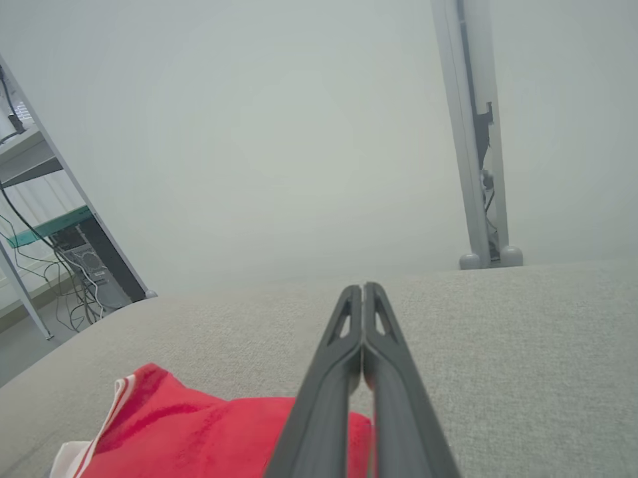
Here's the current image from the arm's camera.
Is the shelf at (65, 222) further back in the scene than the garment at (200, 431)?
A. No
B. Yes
B. Yes
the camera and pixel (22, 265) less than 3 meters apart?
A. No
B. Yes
B. Yes
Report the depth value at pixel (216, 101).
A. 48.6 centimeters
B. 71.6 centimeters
B. 71.6 centimeters
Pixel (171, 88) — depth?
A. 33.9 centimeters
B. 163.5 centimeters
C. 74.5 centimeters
C. 74.5 centimeters
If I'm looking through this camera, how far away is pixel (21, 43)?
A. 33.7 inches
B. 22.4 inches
A. 33.7 inches
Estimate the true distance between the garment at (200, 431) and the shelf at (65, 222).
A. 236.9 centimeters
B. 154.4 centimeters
B. 154.4 centimeters
